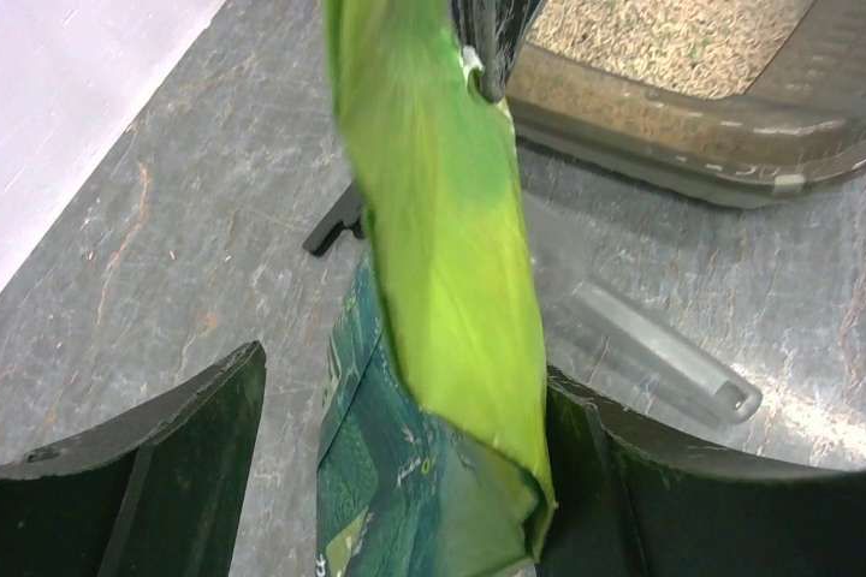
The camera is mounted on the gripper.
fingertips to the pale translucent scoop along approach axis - 7 cm
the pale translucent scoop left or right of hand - right
